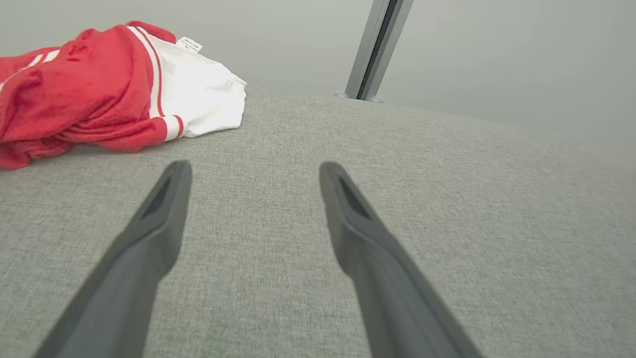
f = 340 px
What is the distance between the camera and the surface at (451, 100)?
76.8 centimeters.
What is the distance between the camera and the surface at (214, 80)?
31.6 centimeters.
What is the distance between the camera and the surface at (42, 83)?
18.8 centimeters.
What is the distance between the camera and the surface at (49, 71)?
19.2 centimeters.
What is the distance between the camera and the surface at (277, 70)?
66.8 centimeters.
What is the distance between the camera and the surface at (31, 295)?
14.7 centimeters.
